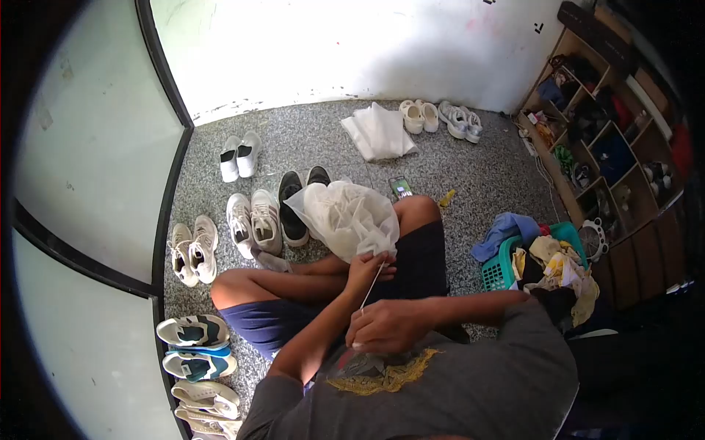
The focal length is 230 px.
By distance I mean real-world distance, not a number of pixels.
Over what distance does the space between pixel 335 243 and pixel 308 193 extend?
202 millimetres

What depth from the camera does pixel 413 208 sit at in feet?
2.018

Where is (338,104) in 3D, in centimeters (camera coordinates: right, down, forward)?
(-10.0, -65.7, 112.6)

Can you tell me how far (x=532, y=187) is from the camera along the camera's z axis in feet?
3.446

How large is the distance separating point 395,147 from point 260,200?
23.83 inches

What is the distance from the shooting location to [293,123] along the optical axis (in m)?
1.032

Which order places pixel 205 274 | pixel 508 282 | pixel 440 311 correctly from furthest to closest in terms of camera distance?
pixel 205 274 → pixel 508 282 → pixel 440 311

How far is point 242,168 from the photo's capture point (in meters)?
0.816

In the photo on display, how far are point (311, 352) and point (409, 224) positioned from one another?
0.416m

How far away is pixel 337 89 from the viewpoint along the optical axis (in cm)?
106.8

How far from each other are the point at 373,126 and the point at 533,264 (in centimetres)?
87.9

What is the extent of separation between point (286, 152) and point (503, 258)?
958mm

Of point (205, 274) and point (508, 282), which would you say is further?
point (205, 274)

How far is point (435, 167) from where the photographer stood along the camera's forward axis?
1.002 meters

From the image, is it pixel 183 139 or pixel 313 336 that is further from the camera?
pixel 183 139

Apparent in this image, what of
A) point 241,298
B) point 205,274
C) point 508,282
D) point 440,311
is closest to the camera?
point 440,311

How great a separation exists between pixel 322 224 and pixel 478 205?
2.402 feet

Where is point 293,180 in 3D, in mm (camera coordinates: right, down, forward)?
(-230, -152, 785)

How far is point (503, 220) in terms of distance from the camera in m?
0.663

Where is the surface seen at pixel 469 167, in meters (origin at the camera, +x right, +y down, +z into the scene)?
(0.583, -0.283, 1.036)

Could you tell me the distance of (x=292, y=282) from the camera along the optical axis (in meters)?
0.527

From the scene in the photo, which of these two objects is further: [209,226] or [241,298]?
[209,226]

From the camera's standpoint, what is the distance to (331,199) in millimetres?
635
